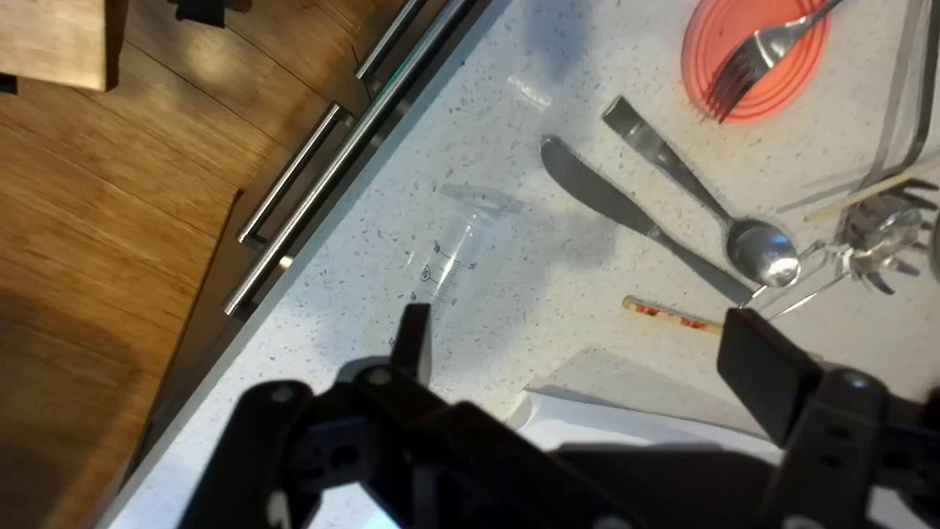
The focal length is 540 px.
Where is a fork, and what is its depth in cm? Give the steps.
Pixel: (758, 54)
Endpoints: (753, 34), (780, 61)
Span in the image = sqrt((780 - 753)^2 + (61 - 34)^2) = 38 px
Physical span: about 2.3 cm
Distance from the camera = focal length * physical span / span in the image = 540 * 2.3 / 38 = 32.7 cm
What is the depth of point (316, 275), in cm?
32.9
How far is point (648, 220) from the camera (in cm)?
36.3
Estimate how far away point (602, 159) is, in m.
0.336
